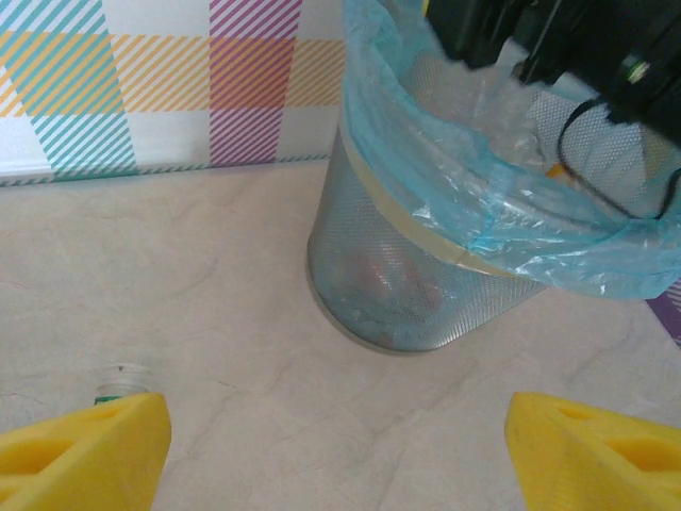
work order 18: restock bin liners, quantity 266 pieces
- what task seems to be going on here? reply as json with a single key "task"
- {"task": "putting items into a lined mesh bin"}
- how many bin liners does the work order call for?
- it calls for 266 pieces.
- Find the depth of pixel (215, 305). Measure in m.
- 0.437 metres
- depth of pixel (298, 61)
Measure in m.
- 0.454 metres
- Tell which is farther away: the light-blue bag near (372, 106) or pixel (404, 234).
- Pixel (404, 234)
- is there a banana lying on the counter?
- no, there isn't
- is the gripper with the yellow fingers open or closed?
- it's open, with a wide gap between the yellow fingers.
